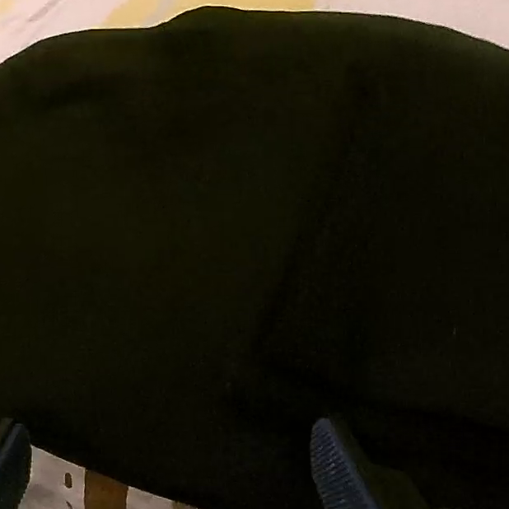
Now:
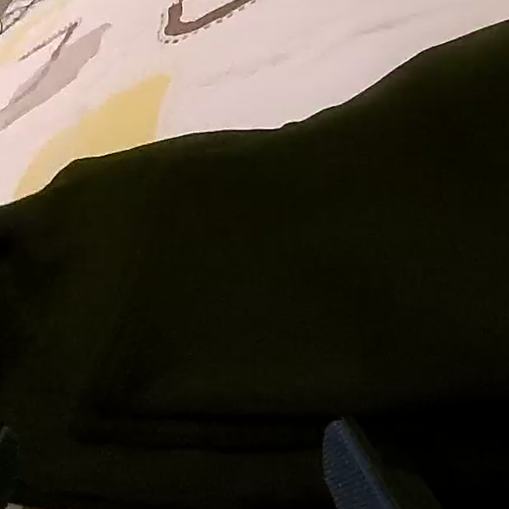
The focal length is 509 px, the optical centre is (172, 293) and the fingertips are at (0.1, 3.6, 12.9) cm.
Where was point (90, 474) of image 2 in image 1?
[218, 468]
